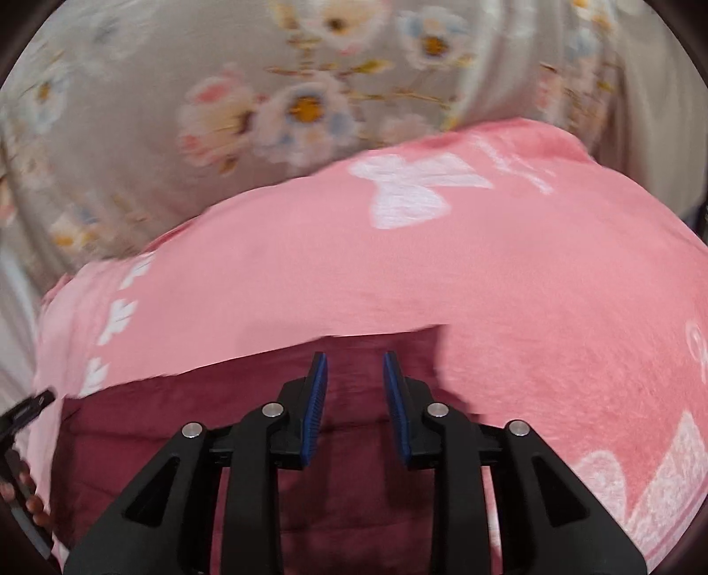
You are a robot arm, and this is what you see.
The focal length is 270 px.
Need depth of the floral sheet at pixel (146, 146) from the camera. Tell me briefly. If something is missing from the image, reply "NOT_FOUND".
The z-distance from the camera to the floral sheet at pixel (146, 146) is 371 mm.
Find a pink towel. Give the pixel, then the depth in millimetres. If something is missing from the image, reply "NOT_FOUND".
(443, 274), 286 mm
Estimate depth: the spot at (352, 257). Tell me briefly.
The distance between the lens and the spot at (352, 257) is 343 mm.
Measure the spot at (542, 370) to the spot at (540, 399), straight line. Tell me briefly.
Between the spot at (542, 370) and the spot at (540, 399), the distance is 26 mm.
